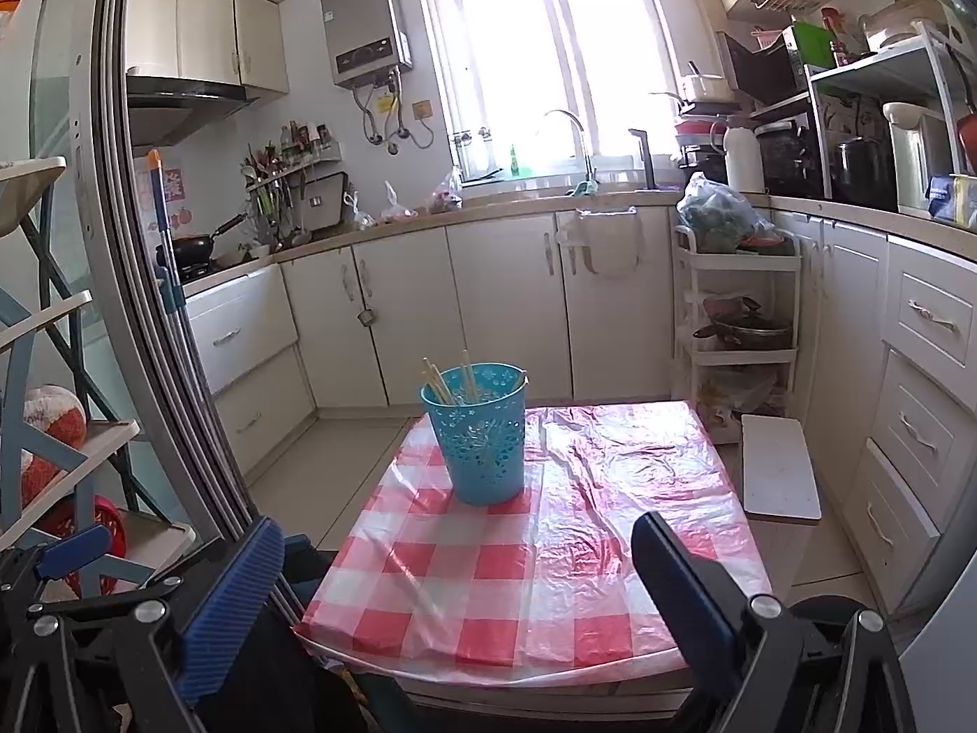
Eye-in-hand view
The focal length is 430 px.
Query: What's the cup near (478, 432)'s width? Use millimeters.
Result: approximately 115 mm
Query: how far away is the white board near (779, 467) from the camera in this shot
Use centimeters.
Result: approximately 69.5 cm
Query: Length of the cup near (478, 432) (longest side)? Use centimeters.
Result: approximately 19.2 cm
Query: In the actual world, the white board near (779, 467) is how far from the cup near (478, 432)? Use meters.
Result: approximately 0.672 m
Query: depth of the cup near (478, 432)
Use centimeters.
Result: approximately 50.2 cm
